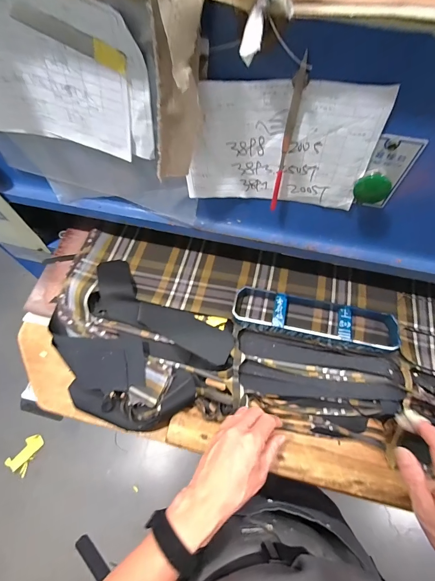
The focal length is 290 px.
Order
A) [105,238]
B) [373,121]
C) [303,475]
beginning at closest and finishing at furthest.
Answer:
1. [373,121]
2. [303,475]
3. [105,238]

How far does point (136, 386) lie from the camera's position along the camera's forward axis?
451mm

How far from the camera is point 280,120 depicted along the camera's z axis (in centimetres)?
29.8

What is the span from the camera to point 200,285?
51.8 cm

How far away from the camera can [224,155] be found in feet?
1.133

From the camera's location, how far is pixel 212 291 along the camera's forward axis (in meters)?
0.512

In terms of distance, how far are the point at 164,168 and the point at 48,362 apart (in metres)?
0.386

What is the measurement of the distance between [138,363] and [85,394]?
96mm

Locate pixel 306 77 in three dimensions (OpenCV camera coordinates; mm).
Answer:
(79, -188, 259)

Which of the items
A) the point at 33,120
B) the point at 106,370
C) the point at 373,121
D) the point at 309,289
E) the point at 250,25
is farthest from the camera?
the point at 309,289

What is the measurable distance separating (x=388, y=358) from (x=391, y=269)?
0.456 feet

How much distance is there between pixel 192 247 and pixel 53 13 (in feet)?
1.132

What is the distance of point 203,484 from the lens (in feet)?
1.094

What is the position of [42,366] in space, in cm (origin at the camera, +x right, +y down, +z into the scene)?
(-29.7, 12.9, 49.9)

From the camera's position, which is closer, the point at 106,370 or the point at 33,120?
the point at 33,120

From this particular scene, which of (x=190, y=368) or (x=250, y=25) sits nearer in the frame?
(x=250, y=25)

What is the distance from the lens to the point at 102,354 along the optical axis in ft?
1.505

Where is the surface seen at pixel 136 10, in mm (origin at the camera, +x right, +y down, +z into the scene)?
(-64, -221, 232)

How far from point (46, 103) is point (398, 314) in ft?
1.909

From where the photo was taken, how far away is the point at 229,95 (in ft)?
0.928

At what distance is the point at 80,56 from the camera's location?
287 mm

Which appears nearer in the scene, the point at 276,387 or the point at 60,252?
the point at 276,387

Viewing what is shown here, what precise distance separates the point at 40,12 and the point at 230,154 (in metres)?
0.210
